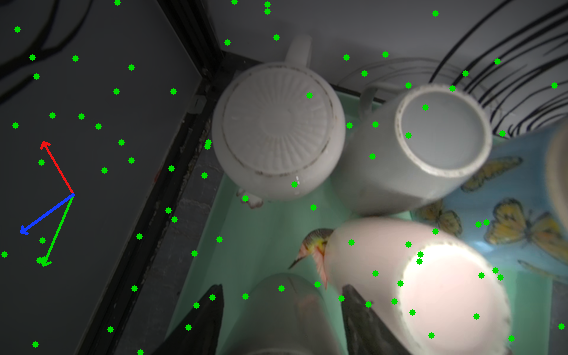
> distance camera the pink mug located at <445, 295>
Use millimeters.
Approximately 92 mm.
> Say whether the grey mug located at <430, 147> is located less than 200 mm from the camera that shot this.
Yes.
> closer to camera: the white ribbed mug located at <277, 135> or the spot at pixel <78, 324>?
The white ribbed mug located at <277, 135>.
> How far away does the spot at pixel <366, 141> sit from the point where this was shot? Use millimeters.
Approximately 131 mm.
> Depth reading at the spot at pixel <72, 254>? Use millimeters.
Approximately 193 mm.
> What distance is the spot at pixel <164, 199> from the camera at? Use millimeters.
Approximately 255 mm.
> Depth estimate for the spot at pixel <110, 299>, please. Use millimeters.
Approximately 237 mm.
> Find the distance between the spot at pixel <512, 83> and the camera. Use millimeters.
Approximately 191 mm.
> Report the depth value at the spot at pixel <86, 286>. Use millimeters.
Approximately 217 mm.
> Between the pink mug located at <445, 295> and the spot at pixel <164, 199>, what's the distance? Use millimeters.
Approximately 281 mm.
